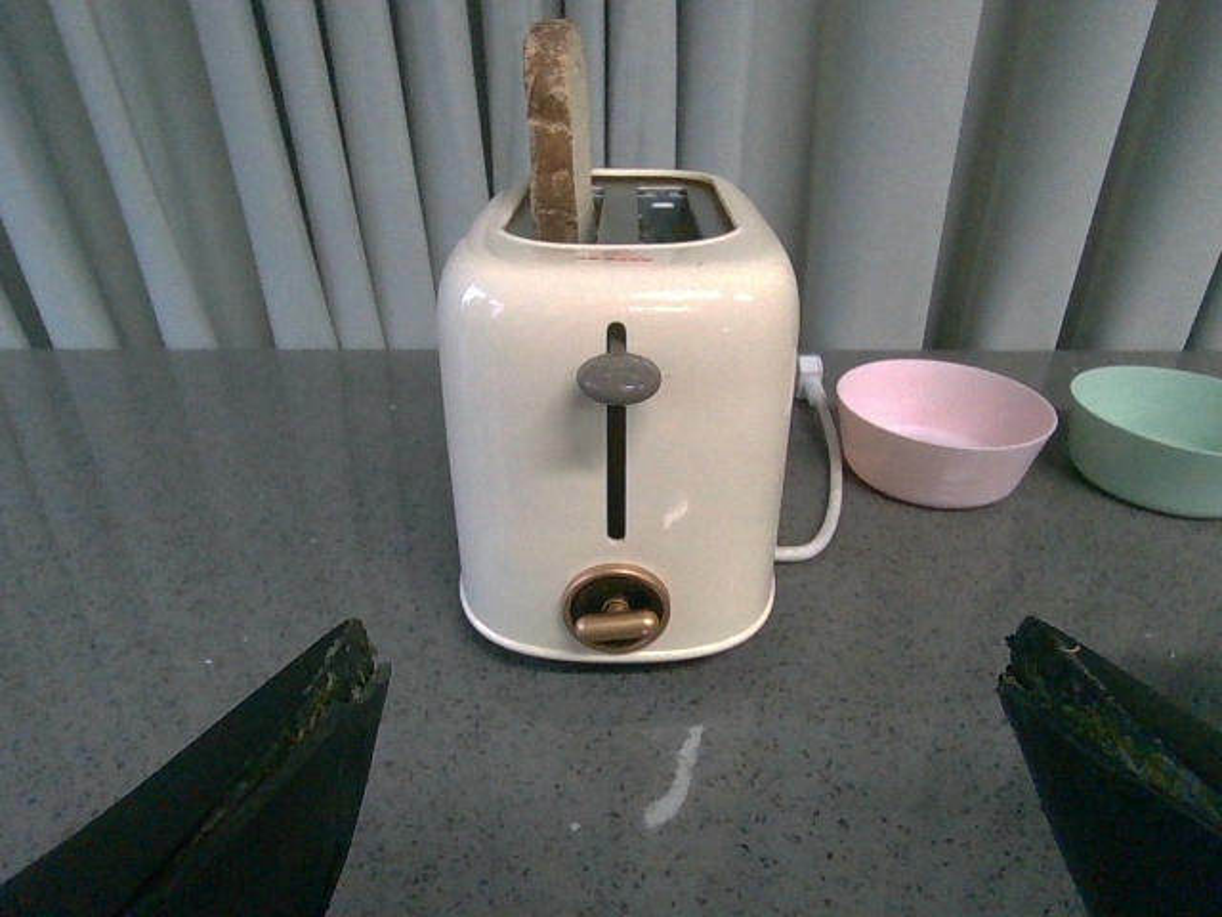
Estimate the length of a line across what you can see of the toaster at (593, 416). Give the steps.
Physical span: about 11.8 cm
Edges: (445, 416), (787, 416)
Apparent span = 787 - 445 = 342 px
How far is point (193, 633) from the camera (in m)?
0.33
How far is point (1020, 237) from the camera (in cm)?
57.9
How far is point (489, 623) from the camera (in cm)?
29.6
